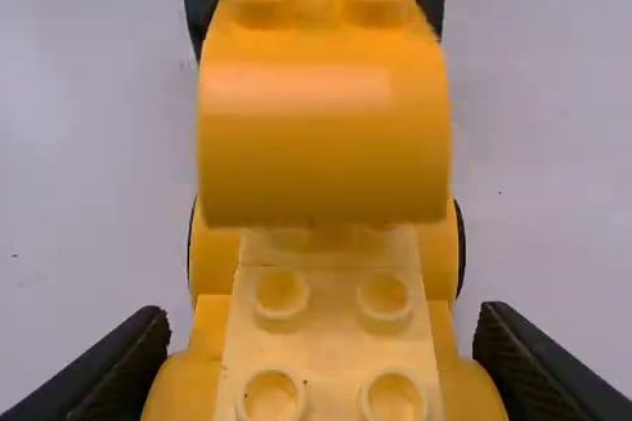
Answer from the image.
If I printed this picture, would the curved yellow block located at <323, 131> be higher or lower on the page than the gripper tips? higher
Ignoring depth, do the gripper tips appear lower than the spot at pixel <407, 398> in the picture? no
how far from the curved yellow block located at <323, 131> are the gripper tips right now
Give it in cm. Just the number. 5.1
